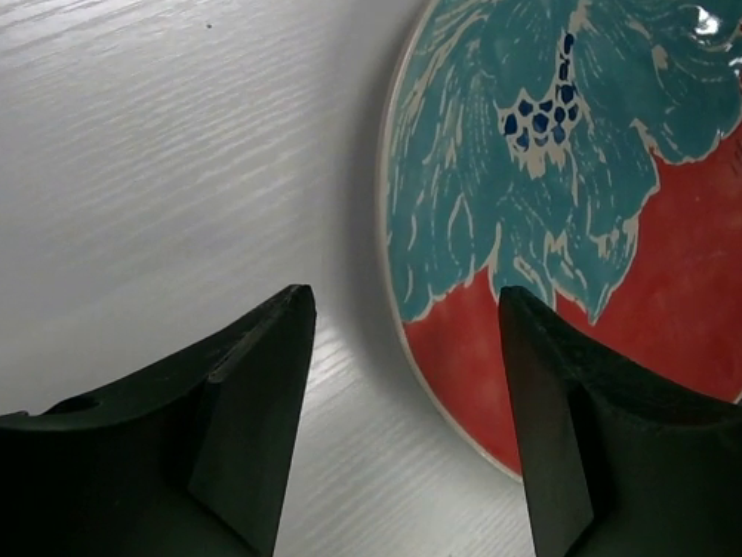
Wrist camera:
**Question:** How far across, left or right, is the plate near <588, 144> from the jaws in centimeters?
**Answer:** 6.7 right

**Question:** After a 5 centimetres push forward along its pointing axis, is the end effector still shy of the plate near <588, 144>?
**Answer:** yes

